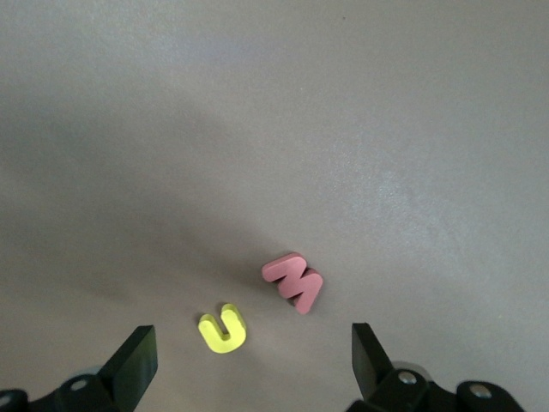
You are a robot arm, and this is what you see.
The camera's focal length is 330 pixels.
So how far away from us is point (172,207) in this picture? Report lengths in cm. Don't use digits. Answer: nineteen centimetres
Along the viewing direction, how far away is point (60,189)? Report lengths in cm. Don't use digits. Answer: eighteen centimetres
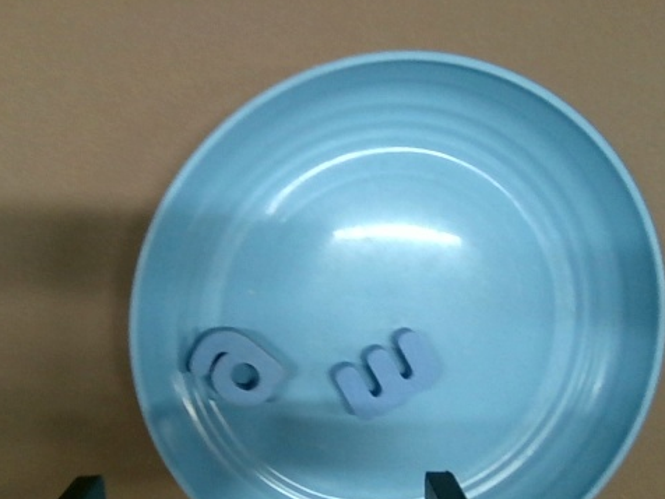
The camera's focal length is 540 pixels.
So how far away from us is point (84,343) in this picture? Report lengths in cm. Don't use digits. Answer: twenty centimetres
Along the viewing direction, how far away is point (53,365)? Report lengths in cm. Don't use digits. Answer: twenty centimetres
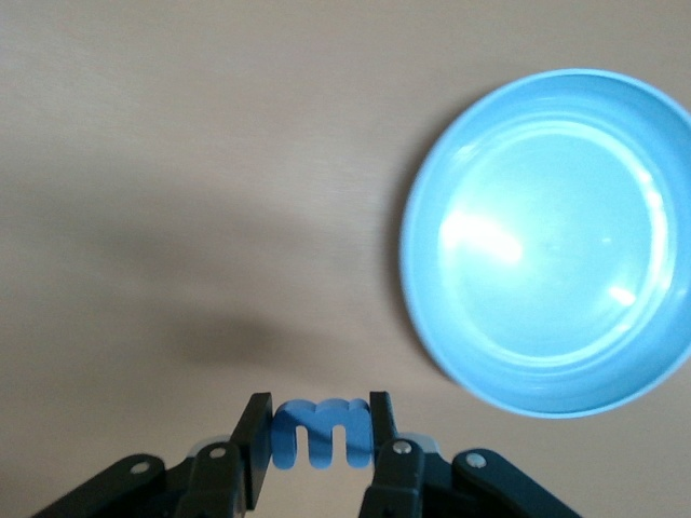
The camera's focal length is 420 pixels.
So how far away from us is point (3,194) in this picture? Report lengths in cm. Don't use digits. Answer: twenty-two centimetres
Along the viewing direction, how far away is point (617,288)? Report lengths in cm. Don't use digits. Answer: twenty-six centimetres
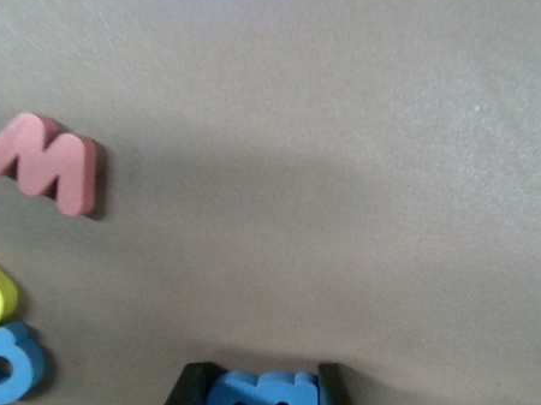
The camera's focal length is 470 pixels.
So how far away from us is point (439,227) in this picture? Report lengths in cm. Don't use digits. Answer: fourteen centimetres
Along the viewing direction, how far away is point (114,6)? Report lengths in cm. Don't use digits. Answer: fifteen centimetres
